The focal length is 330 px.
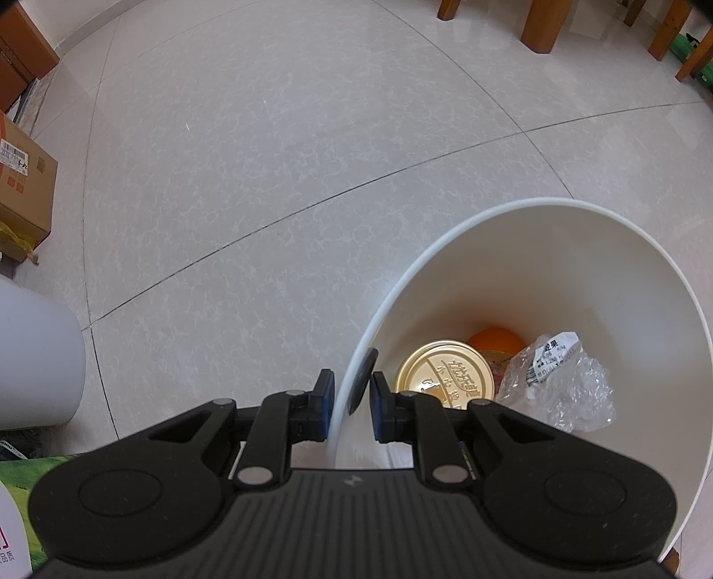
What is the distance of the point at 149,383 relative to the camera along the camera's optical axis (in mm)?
358

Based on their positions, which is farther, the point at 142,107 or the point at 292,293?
the point at 142,107

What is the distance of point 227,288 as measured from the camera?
0.383m

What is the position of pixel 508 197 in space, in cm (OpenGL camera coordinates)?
(21.1, 14.2, -40.9)

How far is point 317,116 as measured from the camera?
1.463ft

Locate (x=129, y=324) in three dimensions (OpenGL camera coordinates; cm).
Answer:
(-30.6, -3.3, -37.6)

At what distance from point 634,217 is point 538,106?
258 mm

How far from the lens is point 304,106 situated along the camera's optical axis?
0.452 m

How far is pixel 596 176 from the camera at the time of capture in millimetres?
417

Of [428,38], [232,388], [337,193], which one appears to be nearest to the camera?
[232,388]

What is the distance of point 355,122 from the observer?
442mm

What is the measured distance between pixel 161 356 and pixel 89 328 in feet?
0.504

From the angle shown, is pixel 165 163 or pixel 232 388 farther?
pixel 165 163

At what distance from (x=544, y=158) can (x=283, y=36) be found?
0.548 m

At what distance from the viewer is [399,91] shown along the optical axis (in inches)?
18.03

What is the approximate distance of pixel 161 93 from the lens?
0.479 m

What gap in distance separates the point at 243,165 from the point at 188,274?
6.70 inches
